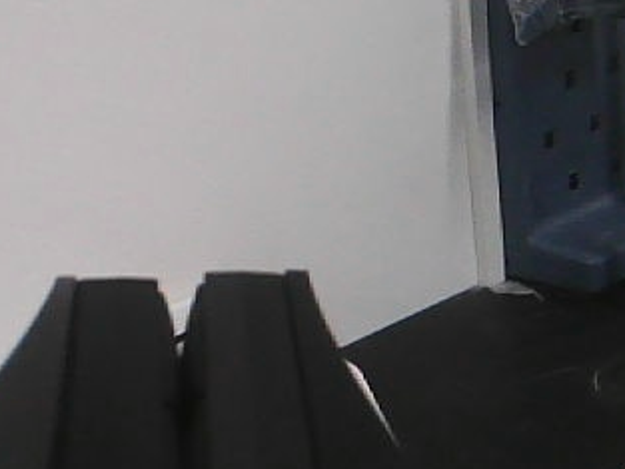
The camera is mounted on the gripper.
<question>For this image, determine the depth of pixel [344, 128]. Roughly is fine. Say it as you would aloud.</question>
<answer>Ninety-three centimetres.</answer>
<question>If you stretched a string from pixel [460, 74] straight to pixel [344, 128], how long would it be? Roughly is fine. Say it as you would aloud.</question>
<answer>Fifteen centimetres.</answer>
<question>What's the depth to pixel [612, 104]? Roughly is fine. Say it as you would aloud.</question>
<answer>One hundred eleven centimetres.</answer>
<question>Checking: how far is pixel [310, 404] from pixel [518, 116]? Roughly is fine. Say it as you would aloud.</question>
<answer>Ninety-six centimetres.</answer>
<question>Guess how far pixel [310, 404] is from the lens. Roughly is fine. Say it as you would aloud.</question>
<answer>Nine centimetres.</answer>
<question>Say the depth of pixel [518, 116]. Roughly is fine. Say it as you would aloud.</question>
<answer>One hundred two centimetres.</answer>
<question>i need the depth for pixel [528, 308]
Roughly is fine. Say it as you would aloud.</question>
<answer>One hundred three centimetres.</answer>
